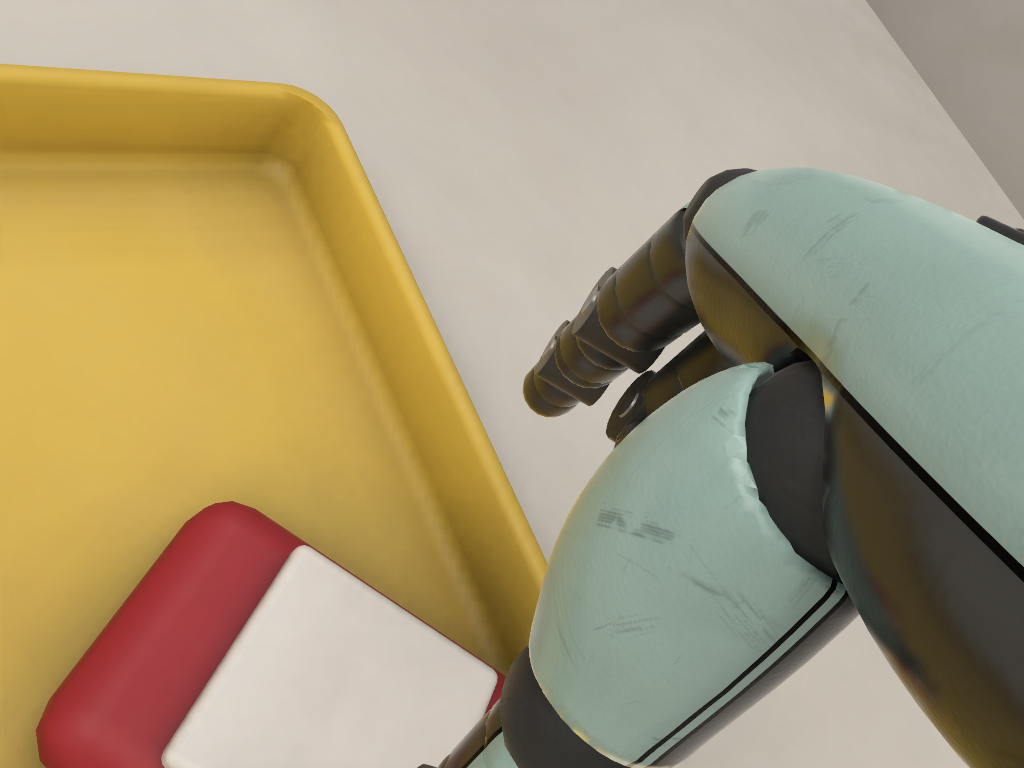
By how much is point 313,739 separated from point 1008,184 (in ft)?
4.65

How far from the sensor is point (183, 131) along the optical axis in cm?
31.5

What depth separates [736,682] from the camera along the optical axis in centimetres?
9.4

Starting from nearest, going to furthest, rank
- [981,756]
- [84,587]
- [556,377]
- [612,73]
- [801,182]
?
[981,756] < [801,182] < [556,377] < [84,587] < [612,73]

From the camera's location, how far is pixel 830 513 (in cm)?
8.0

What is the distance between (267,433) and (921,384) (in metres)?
0.24

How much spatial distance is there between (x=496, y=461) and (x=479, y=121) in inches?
8.72

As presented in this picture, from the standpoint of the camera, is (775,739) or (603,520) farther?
(775,739)

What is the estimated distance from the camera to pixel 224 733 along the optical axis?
0.21 meters

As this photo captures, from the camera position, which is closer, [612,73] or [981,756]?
[981,756]

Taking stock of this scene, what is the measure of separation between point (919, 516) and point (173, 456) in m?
0.24

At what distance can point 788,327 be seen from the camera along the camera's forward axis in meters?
0.10

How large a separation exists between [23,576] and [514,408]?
18.5cm

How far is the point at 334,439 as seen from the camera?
0.994ft

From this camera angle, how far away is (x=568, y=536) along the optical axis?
103 millimetres

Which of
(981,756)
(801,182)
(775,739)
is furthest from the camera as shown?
(775,739)

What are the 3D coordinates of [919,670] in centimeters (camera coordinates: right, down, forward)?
(3.1, 2.2, 6.9)

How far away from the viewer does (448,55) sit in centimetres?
46.3

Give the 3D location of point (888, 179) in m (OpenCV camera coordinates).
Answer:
(0.273, -0.148, 0.669)

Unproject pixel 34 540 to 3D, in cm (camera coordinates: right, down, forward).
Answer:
(-12.5, 4.1, 24.0)

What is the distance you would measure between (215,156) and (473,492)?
0.511 ft

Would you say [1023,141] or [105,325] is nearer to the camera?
[105,325]

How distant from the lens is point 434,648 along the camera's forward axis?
0.24m
